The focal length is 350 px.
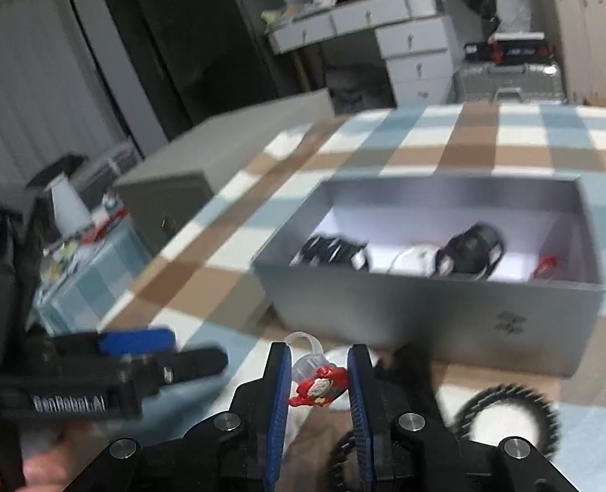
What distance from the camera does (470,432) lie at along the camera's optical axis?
131mm

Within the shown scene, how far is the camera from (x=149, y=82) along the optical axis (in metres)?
2.43

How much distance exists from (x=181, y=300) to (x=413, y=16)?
5.358 ft

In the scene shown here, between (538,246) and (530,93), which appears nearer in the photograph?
(538,246)

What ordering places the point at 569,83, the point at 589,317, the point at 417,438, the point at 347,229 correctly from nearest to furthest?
the point at 417,438
the point at 589,317
the point at 347,229
the point at 569,83

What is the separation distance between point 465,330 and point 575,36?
1610 mm

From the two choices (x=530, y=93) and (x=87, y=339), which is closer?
(x=87, y=339)

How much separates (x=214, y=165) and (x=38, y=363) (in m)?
0.41

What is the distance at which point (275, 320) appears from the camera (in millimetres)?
247

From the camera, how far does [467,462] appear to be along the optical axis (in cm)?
6.1

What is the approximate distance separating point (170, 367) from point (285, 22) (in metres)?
1.97

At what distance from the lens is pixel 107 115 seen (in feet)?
9.29

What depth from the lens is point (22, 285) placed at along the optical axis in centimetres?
12.1

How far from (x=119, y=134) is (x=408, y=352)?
3523 millimetres

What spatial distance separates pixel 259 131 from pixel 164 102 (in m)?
2.44

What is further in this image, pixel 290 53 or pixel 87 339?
pixel 290 53

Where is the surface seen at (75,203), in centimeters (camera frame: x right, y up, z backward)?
(-82.7, 16.3, -106.3)

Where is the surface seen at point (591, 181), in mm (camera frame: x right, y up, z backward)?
(270, 66, -241)

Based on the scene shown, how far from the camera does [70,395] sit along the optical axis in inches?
4.31

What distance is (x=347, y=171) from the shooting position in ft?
1.36

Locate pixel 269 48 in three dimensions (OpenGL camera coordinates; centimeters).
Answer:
(-20.8, 117.7, -183.1)

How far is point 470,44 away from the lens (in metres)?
1.24

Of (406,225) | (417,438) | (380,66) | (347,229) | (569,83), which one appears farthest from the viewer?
(380,66)
